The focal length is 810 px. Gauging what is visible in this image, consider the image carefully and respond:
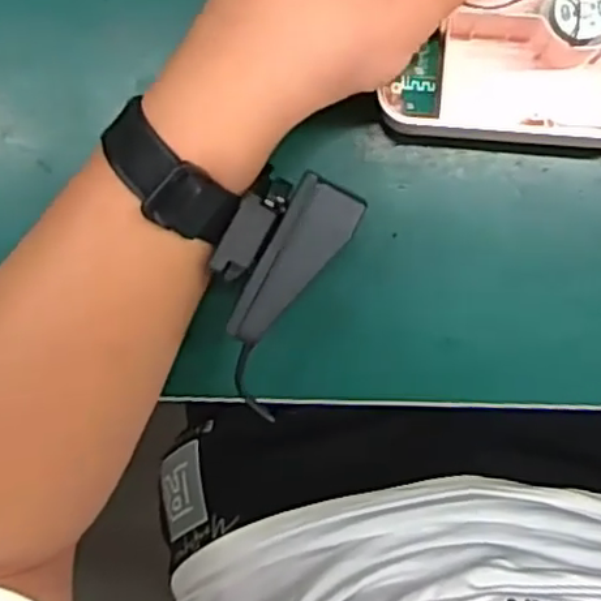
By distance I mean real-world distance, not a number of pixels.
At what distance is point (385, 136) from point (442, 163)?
3.0 centimetres

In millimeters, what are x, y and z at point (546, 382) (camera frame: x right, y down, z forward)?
(120, 40, 386)

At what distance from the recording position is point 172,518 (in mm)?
573

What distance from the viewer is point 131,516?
0.88m

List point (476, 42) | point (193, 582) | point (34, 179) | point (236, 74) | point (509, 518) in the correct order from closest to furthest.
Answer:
1. point (236, 74)
2. point (476, 42)
3. point (34, 179)
4. point (509, 518)
5. point (193, 582)

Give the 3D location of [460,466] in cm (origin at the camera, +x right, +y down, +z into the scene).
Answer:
(12.4, 12.7, 61.8)

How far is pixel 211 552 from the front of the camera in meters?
0.54

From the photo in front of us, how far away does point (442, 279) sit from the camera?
0.38 m

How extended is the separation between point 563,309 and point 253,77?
0.626 ft

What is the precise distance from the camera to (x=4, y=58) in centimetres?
38.7

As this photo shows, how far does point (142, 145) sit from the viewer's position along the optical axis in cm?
29.4

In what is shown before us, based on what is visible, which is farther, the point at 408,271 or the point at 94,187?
the point at 408,271

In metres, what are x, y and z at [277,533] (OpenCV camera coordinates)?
(-0.014, 0.150, 0.527)

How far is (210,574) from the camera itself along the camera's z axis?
1.775 feet

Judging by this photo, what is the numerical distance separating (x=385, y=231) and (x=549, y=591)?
0.702 feet

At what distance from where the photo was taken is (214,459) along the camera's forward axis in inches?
22.28

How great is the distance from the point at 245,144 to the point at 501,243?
0.480 ft

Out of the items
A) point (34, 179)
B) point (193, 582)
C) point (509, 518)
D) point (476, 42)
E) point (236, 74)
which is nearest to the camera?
point (236, 74)

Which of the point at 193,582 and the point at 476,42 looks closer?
the point at 476,42

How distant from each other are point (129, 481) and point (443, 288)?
0.59m

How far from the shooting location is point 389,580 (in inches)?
18.81

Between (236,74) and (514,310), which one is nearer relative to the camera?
(236,74)

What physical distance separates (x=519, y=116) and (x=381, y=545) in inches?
10.96
